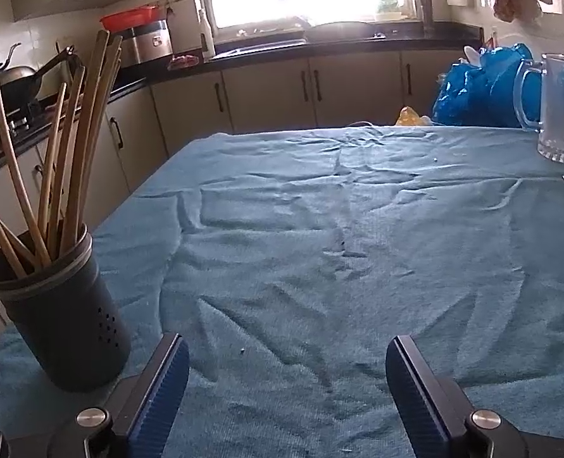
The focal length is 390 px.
- Is the gap between the camera and the spot at pixel [347, 199] smaller than 30 centimeters? Yes or no?
= No
- whats closer to the camera the spot at pixel [373, 314] or the spot at pixel [185, 216]
= spot at pixel [373, 314]
- In this image, is the spot at pixel [425, 43] over 310 centimeters away from the camera? Yes or no?
= No
- I'd like to know which is nearer the camera: the spot at pixel [470, 202] or the spot at pixel [541, 313].
= spot at pixel [541, 313]
